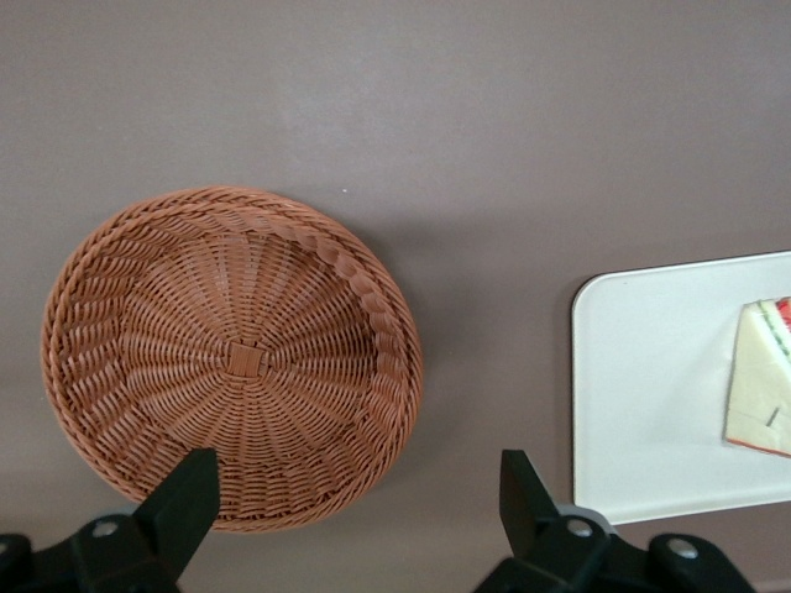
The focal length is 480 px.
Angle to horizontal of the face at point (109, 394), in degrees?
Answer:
53°
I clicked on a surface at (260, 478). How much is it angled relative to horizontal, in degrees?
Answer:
38°
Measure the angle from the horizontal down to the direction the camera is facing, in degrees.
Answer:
75°
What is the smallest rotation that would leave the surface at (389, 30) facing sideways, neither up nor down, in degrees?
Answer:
90°
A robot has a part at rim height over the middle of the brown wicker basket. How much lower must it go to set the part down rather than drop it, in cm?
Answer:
4.5 centimeters
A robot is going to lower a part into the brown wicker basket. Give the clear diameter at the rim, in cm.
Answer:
27.4 centimeters
